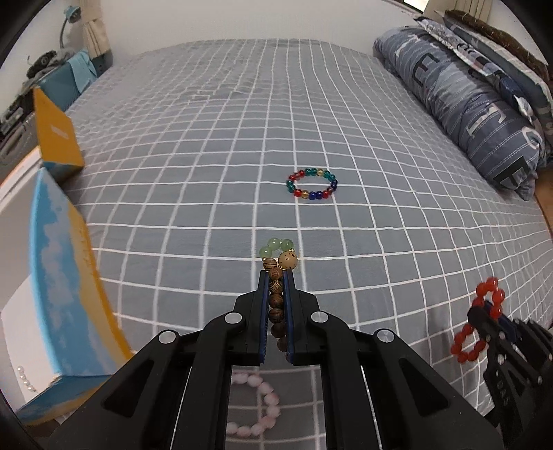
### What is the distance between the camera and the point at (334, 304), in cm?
19.4 centimetres

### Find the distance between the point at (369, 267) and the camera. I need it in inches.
8.5 inches

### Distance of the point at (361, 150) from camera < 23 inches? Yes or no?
Yes

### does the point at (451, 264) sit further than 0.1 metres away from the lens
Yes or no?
Yes

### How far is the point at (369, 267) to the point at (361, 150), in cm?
23.0 centimetres

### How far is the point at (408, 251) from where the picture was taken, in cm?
23.0 centimetres

